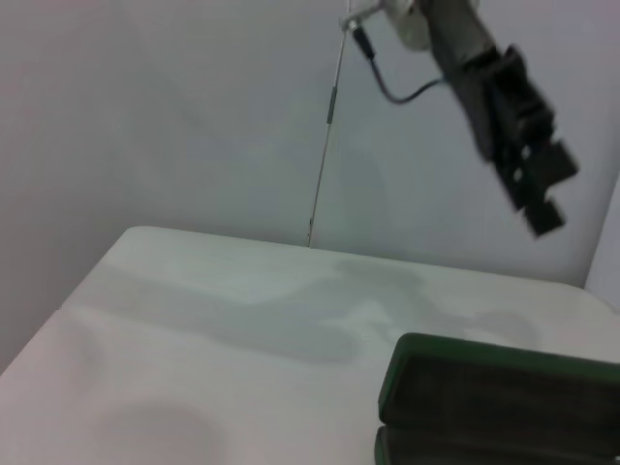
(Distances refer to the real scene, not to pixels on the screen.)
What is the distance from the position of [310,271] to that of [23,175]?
0.348m

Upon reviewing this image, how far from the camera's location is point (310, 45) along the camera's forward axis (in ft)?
2.132

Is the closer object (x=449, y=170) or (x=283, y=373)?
(x=283, y=373)

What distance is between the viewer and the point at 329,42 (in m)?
0.650

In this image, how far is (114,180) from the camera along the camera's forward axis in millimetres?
687

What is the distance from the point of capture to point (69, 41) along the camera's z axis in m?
0.632

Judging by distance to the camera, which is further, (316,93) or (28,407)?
(316,93)

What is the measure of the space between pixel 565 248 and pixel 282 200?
370 mm

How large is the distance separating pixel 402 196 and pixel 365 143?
81 millimetres

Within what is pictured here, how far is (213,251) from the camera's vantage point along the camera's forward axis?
64.6 centimetres

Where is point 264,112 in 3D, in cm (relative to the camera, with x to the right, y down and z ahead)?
(-5.9, -14.0, 67.2)

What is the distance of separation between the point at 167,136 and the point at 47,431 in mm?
411

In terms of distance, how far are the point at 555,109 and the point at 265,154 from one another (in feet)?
1.135

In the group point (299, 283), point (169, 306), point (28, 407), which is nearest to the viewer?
point (28, 407)

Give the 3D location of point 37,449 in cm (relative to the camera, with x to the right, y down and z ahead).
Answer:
(-14.8, 11.3, 31.3)

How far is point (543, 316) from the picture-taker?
2.104 feet

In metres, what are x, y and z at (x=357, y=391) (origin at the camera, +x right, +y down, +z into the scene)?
(0.030, 0.114, 0.425)

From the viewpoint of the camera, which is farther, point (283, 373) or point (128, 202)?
point (128, 202)

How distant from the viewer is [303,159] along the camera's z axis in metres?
0.695

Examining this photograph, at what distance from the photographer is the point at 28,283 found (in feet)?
2.381

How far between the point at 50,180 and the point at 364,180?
36.6 centimetres

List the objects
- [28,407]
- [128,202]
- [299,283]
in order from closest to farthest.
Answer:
[28,407], [299,283], [128,202]

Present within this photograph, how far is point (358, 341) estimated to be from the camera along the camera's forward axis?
1.652 feet
